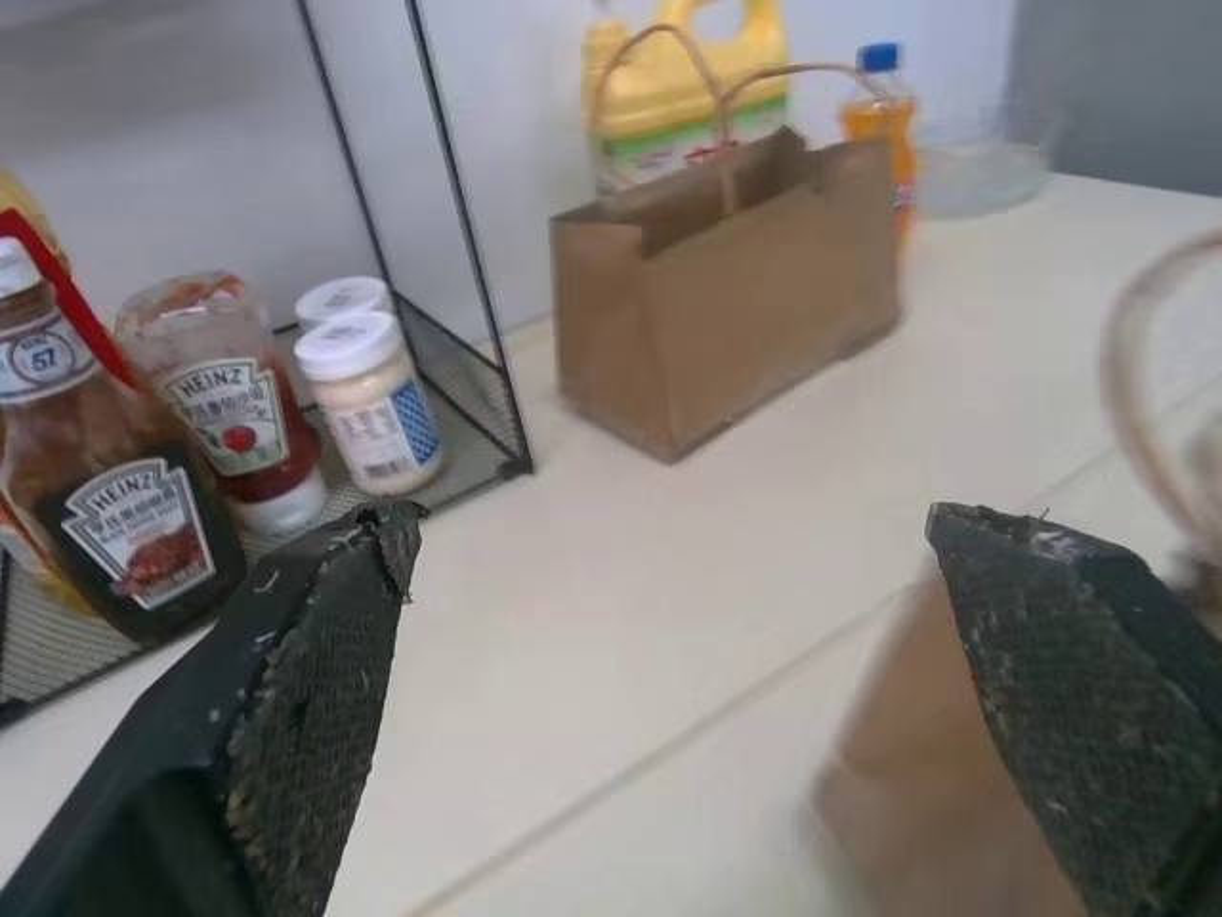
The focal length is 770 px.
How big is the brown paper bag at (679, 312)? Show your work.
Physical size ~ 22.1 cm
Edges: (558, 359), (893, 232)
Apparent size = sqrt((893 - 558)**2 + (359 - 232)**2) = 358 px
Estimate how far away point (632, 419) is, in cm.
44.3
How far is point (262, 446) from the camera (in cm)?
41.1
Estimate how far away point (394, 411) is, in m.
0.420
